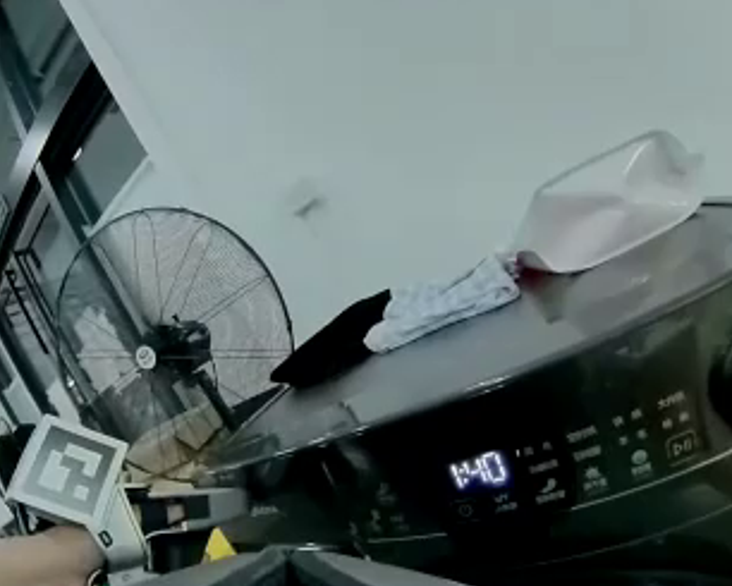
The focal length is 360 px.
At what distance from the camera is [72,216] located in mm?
1790

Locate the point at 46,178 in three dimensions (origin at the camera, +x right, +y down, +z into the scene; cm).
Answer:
(-188.5, -83.1, 172.6)

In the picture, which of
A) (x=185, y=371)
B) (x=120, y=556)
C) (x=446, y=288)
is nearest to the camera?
(x=120, y=556)

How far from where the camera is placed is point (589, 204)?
315 mm

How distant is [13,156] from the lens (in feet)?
6.57

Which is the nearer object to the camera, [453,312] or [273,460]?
[273,460]

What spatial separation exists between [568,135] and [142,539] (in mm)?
1091

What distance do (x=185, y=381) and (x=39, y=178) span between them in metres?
1.97

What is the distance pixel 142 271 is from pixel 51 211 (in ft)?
5.68

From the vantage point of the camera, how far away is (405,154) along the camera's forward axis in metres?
0.98

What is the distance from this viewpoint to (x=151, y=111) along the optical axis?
1.16m

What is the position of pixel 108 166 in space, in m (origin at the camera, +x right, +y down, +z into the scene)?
(-1.429, -0.816, 1.788)

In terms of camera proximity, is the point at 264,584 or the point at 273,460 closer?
the point at 264,584

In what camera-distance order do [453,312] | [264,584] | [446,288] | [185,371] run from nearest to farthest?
[264,584] → [453,312] → [446,288] → [185,371]

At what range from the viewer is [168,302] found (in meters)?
0.98

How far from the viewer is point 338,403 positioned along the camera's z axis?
330 millimetres

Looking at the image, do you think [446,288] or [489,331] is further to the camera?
[446,288]

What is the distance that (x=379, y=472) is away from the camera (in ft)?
0.76

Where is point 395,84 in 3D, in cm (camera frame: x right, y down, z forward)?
(9.3, -55.1, 95.3)

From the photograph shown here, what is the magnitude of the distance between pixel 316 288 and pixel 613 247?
87.2cm

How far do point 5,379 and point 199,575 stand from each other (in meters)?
4.38

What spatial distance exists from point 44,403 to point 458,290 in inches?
137.29

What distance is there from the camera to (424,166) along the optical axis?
0.97 metres
